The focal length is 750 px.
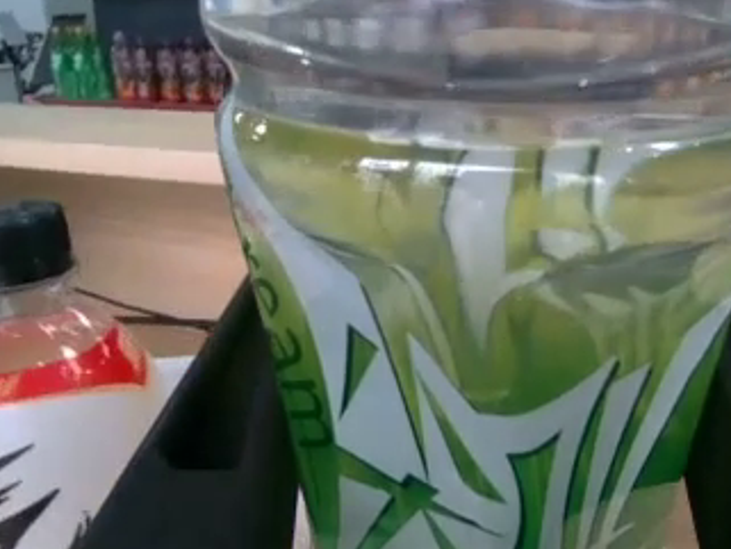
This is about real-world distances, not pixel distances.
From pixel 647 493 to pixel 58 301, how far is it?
0.563 ft

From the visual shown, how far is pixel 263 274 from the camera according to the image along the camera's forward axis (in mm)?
85

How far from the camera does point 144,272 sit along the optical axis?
2.113ft

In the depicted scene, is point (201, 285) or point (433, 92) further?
point (201, 285)

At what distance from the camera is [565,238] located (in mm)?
70

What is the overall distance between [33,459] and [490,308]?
16.5 centimetres

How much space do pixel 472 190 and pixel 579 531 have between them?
45mm

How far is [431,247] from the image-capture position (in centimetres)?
7.2

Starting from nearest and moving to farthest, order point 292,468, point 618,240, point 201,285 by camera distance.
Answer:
point 618,240
point 292,468
point 201,285

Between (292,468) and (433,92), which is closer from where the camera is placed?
(433,92)

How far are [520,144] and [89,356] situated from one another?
17.0 centimetres

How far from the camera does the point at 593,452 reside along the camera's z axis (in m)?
0.08

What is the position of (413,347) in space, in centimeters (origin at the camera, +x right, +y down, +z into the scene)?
(0.5, 0.8, 7.7)

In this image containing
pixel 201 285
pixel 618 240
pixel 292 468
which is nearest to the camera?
pixel 618 240

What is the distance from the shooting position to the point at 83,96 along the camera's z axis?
2.02 m

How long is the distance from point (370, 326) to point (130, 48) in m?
2.10

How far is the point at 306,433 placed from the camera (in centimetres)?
8.9

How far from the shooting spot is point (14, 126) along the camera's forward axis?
0.56m

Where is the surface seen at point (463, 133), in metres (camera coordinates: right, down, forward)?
(0.009, -0.014, 0.071)

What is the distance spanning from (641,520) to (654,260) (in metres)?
0.04

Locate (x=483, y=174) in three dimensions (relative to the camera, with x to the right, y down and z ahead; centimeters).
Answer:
(1.1, -0.9, 6.9)

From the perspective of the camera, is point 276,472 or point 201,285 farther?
point 201,285

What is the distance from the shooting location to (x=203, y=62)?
6.463 ft
